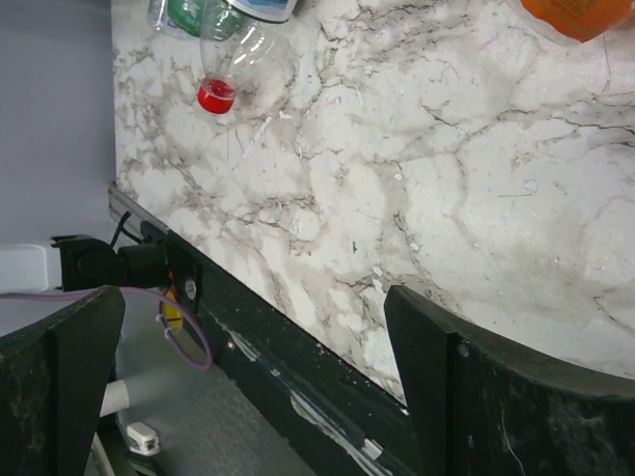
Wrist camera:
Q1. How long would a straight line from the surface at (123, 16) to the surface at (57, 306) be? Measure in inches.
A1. 21.1 in.

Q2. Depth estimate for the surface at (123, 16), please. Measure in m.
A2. 0.641 m.

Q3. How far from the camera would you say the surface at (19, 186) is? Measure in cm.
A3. 70.7 cm.

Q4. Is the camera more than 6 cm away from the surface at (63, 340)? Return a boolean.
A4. True

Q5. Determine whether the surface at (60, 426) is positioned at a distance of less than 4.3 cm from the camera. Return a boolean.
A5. False

